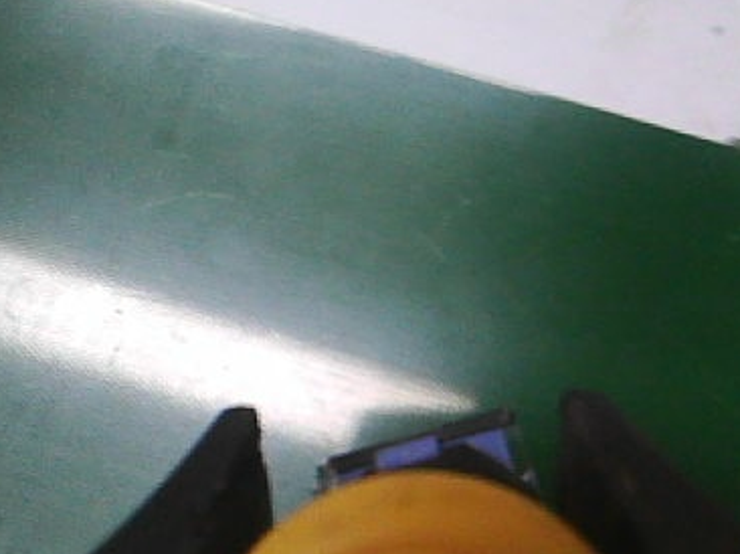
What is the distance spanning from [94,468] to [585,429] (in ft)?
0.433

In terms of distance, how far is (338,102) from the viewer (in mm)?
214

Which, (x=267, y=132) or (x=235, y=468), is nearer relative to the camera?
(x=235, y=468)

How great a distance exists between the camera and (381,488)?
8.8 centimetres

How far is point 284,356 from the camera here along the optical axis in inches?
8.20

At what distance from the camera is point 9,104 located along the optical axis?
8.63 inches

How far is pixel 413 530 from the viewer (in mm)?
84

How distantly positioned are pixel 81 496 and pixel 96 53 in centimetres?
9.4

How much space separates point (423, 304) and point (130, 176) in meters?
0.069

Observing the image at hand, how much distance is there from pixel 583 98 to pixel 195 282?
0.131 meters

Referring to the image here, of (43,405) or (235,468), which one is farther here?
(43,405)

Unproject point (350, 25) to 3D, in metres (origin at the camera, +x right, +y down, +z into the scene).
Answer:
(-0.006, -0.074, 0.290)

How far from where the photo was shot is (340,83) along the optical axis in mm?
215

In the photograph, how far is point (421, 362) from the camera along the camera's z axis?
206 millimetres

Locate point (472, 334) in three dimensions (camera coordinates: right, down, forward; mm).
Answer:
(21, 12, 206)

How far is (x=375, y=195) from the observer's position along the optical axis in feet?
0.693

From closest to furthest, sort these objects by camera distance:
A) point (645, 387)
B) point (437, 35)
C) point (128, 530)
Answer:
point (128, 530)
point (645, 387)
point (437, 35)

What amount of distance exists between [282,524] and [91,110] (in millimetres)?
151

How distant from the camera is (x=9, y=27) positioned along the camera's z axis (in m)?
0.222

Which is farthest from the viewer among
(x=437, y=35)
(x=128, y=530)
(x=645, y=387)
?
(x=437, y=35)

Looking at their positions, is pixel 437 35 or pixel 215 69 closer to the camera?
pixel 215 69

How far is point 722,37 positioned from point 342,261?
14.5cm

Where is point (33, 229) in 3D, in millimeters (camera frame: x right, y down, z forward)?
(-72, -10, 215)
